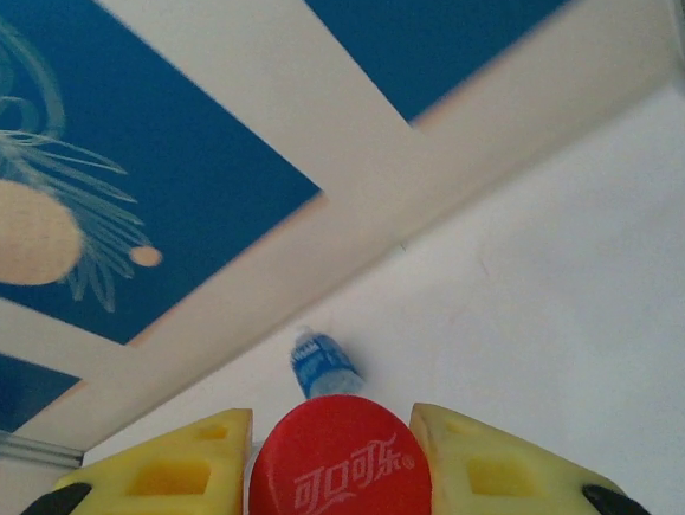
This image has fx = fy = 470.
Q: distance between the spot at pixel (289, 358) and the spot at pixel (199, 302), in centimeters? Around 15.2 centimeters, point to point.
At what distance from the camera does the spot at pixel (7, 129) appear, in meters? 0.437 meters, roughly.
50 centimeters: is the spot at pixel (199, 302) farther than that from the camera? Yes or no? yes
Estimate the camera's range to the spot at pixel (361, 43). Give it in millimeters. About 432 millimeters.
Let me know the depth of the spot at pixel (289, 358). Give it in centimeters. About 64.9 centimeters from the camera.
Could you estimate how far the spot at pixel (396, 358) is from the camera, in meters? I'd estimate 0.530 meters.
